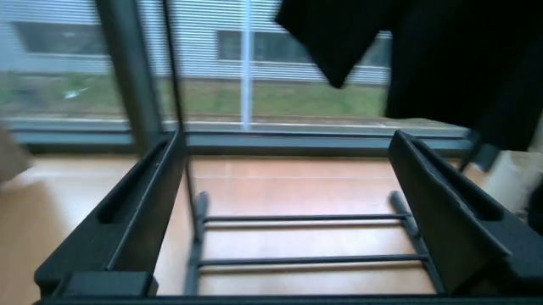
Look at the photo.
- how far pixel 256,125 from pixel 185,214
A. 0.51 m B. 0.91 m
- A.
- What's the z-distance of pixel 237,131 from the camera?
A. 0.76 m B. 1.30 m C. 0.44 m
- B.
- Pixel 485,169: more than 3 m from the lens or not?
A. No B. Yes
- A.
- Depth of pixel 256,125 from the viewer?
A. 1.28 m B. 2.41 m C. 4.52 m D. 8.49 m
- A.
- Is pixel 254,156 nearer the camera than pixel 185,214, or is it the reverse?
A. pixel 254,156 B. pixel 185,214
- B.
- Which has the larger depth value, pixel 47,128 or pixel 430,15?
A. pixel 430,15 B. pixel 47,128
- B.
- Distance of pixel 254,156 relative to pixel 47,128?
A. 1.96 m B. 0.93 m
- B.
- Find the real distance, not the image one, between pixel 485,169 and pixel 430,15.
A. 0.58 m B. 1.21 m
- B.
